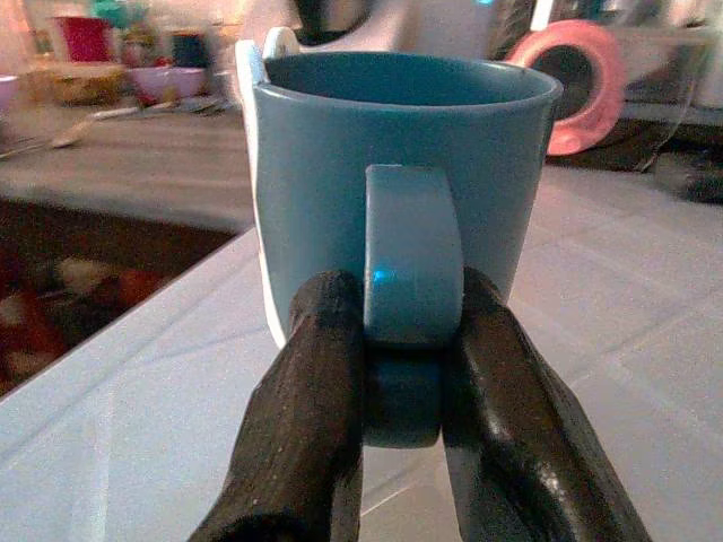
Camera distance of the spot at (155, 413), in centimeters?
17
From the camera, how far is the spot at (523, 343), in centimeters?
7
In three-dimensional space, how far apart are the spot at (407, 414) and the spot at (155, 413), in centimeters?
13
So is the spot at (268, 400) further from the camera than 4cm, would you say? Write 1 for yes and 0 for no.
1
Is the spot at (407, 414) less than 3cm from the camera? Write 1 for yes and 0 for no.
0
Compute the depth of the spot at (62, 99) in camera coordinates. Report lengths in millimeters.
876
